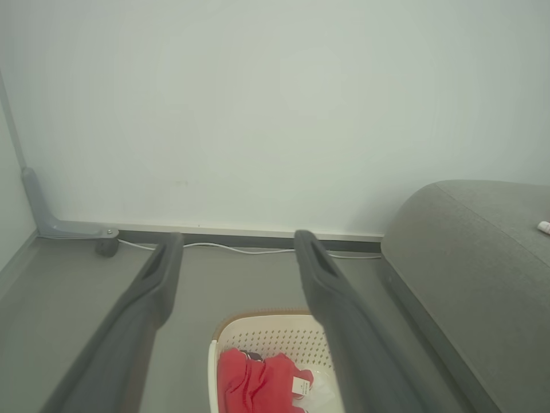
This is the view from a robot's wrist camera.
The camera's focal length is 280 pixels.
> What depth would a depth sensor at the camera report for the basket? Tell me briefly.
The basket is at a depth of 52.0 cm.
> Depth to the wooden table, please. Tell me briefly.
I don't see the wooden table anywhere in the frame.
